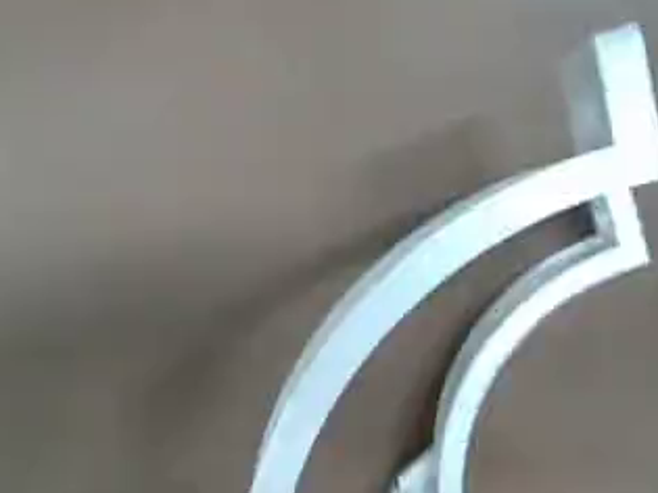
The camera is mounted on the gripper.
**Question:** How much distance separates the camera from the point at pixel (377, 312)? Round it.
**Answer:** Around 13 cm.

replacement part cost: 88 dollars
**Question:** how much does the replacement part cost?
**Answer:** the replacement part costs 88 dollars.

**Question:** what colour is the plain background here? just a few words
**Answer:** a dull brown

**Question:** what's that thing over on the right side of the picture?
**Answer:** it's a pale, silvery-white piece with two curved bands joined to a straight bar, but i can't tell exactly what it is.

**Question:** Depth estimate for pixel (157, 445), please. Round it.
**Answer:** Around 22 cm.

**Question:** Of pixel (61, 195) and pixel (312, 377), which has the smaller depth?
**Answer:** Pixel (312, 377).

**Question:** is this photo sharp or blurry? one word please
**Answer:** blurry

